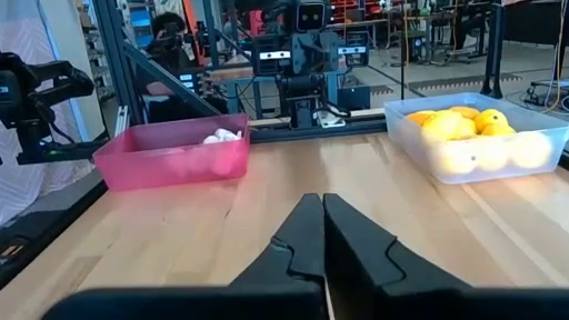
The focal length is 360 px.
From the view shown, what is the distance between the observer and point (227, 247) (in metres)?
0.399

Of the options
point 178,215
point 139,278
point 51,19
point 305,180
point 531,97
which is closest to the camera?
point 139,278

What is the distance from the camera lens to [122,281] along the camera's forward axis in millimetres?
361

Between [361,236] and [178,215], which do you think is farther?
[178,215]

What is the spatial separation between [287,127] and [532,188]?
0.450m

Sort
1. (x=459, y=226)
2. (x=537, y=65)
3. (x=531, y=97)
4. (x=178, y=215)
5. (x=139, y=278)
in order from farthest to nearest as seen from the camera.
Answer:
(x=537, y=65) > (x=531, y=97) > (x=178, y=215) > (x=459, y=226) > (x=139, y=278)

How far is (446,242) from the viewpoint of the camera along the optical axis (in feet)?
1.216

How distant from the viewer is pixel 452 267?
33.6 cm

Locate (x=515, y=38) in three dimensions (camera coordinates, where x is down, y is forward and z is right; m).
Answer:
(-1.491, 4.377, 2.825)

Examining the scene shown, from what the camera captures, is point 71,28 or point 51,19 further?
point 71,28

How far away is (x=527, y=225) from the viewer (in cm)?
38.3

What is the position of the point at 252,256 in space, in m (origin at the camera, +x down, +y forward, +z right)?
(0.100, 0.380, -0.033)

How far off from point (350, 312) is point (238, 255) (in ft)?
1.056

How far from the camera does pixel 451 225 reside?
1.306 ft

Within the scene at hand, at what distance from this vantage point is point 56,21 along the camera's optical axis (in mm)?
2140

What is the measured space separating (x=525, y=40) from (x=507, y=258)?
4.906m

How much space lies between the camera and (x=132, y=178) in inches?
23.62

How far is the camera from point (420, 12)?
415.1 cm

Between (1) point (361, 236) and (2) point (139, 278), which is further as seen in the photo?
(2) point (139, 278)

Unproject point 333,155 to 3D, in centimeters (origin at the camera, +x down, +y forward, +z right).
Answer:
(-0.9, 61.3, 8.3)

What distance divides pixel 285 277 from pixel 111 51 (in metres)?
0.748

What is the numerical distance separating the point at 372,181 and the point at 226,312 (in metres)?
0.489

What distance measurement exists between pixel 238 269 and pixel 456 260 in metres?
0.210
